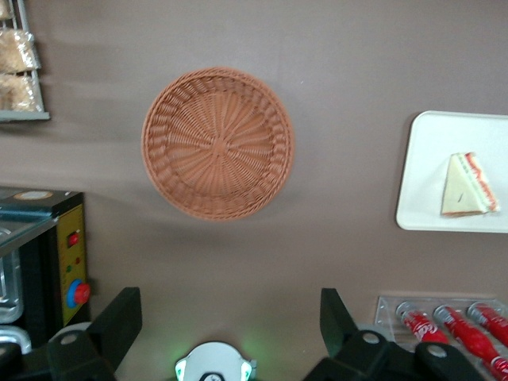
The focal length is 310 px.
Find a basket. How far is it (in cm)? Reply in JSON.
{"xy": [219, 143], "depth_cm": 63.0}
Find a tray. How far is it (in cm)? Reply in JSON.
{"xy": [429, 166], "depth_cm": 68.1}
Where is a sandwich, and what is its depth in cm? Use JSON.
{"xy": [469, 186], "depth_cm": 63.1}
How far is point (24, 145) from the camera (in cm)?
62.5
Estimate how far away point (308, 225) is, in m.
0.701
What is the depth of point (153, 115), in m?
0.575
